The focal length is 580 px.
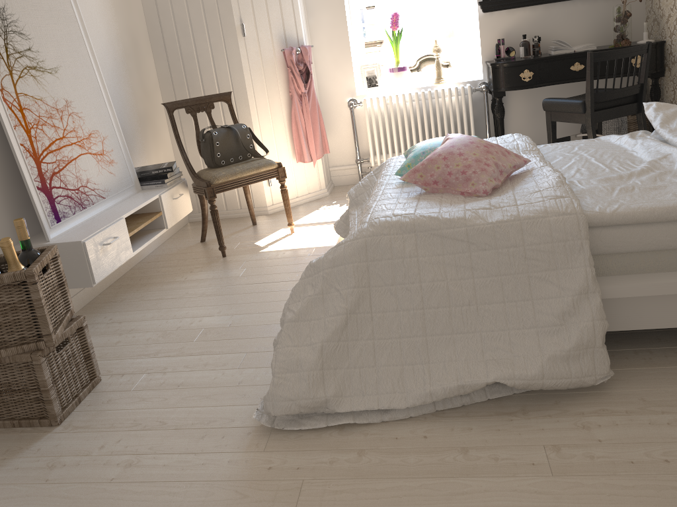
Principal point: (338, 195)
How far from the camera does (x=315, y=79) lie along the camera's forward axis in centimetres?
444

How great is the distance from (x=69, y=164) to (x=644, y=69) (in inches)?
124

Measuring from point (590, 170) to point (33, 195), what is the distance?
2.26 m

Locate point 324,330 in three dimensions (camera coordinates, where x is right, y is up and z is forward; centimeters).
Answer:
(-4, -42, 179)

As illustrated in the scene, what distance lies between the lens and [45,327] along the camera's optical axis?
1.87 meters

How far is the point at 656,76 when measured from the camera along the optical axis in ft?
12.6

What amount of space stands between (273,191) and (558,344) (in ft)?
8.98

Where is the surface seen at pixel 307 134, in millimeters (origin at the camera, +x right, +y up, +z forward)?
(-225, 435, 4186)

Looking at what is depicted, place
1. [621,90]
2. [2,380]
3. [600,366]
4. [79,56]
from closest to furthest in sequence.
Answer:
[600,366]
[2,380]
[79,56]
[621,90]

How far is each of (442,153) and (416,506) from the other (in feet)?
3.96

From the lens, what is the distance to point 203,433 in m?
1.78

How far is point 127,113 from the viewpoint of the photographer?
3.55 m

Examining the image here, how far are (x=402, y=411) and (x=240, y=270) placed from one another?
159cm

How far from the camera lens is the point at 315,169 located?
171 inches

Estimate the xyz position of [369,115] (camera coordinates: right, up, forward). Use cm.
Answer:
(23, 60, 442)

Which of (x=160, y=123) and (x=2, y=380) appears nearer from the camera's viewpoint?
(x=2, y=380)

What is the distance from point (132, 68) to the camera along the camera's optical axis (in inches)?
144

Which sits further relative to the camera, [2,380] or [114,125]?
[114,125]

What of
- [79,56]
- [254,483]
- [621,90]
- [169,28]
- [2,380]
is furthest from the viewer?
[169,28]

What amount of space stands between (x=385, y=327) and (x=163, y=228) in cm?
177

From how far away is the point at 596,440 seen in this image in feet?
4.97

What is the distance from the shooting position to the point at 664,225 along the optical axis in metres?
1.76

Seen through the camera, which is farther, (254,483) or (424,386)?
(424,386)
